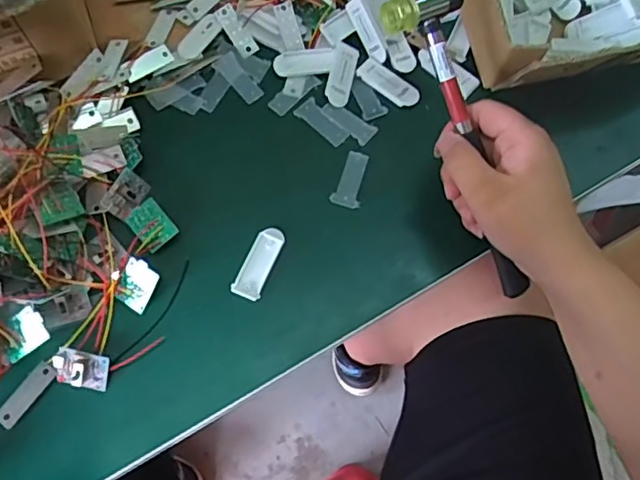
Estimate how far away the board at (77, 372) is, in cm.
40.2
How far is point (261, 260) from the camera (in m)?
0.437
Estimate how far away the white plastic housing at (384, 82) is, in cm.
49.9
